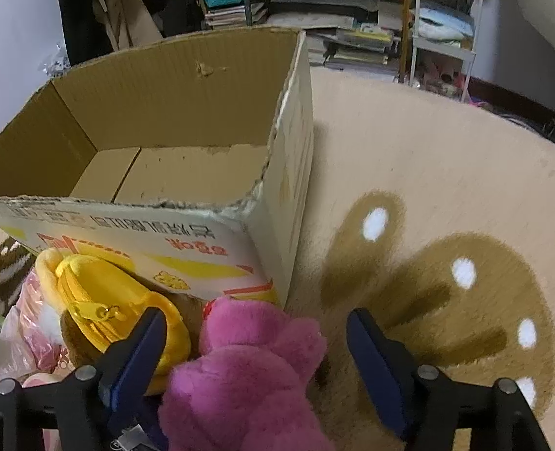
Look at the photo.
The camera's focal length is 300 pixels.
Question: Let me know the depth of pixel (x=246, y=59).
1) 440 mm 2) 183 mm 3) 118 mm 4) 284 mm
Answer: 2

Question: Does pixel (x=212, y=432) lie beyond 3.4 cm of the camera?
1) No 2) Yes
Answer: 2

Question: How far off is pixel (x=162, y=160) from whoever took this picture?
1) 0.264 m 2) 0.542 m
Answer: 1

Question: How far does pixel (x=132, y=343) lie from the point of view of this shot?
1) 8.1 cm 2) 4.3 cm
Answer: 1

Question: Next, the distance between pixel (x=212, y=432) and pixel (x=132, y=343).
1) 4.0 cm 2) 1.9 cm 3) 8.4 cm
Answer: 1

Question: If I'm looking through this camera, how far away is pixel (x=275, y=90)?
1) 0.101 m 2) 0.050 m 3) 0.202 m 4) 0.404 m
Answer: 3

